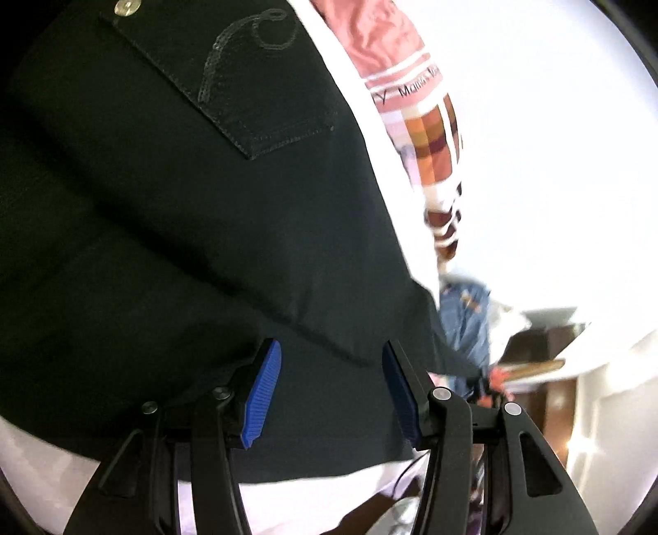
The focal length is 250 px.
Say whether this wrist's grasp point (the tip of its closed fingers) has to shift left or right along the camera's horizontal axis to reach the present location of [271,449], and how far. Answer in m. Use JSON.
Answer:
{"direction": "left", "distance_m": 0.034}

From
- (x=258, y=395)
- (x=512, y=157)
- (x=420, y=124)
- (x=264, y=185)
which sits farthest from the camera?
(x=512, y=157)

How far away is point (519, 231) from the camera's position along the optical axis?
694mm

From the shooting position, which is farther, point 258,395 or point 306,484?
point 306,484

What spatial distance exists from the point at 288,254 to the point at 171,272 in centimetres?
6.4

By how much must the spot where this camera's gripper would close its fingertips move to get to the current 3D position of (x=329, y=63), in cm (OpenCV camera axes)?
(-0.1, -29.7, 9.7)

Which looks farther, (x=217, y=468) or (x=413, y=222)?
(x=413, y=222)

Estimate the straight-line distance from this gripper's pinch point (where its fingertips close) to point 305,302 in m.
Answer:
0.030

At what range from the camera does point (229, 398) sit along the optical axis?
7.2 cm

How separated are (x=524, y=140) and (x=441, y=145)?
30.5 centimetres

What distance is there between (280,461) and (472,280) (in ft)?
3.631

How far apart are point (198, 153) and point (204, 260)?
4.4 cm

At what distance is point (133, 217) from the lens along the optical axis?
0.067 metres

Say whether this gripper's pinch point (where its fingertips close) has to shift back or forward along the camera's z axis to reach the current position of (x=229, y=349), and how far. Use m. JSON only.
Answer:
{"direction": "back", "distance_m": 0.026}

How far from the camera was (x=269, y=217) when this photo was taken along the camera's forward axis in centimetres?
11.9

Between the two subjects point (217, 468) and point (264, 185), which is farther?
point (264, 185)

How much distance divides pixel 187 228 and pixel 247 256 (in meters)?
0.032

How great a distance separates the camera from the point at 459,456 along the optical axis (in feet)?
0.152

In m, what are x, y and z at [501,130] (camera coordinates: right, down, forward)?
(0.423, -0.365, 0.439)

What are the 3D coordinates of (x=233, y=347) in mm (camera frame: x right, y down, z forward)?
(-44, 32, 107)

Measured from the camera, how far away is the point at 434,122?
0.361m

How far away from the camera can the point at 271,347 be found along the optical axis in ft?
0.341

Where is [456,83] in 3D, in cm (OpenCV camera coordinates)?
(27.7, -42.9, 38.2)

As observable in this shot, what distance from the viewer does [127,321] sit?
2.60 inches

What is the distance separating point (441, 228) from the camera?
608mm

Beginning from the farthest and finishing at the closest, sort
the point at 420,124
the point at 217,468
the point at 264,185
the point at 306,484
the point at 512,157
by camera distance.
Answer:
the point at 512,157 → the point at 420,124 → the point at 306,484 → the point at 264,185 → the point at 217,468

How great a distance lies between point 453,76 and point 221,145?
56.7 cm
